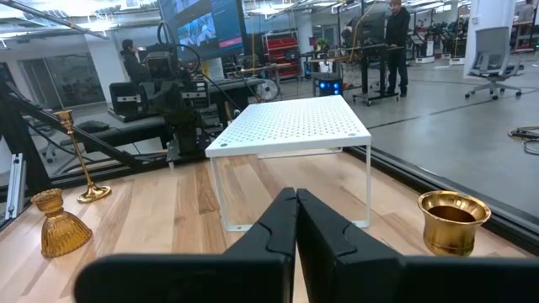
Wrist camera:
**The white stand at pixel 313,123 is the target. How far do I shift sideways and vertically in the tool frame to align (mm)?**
right 58; down 52

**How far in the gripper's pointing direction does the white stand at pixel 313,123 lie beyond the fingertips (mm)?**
324

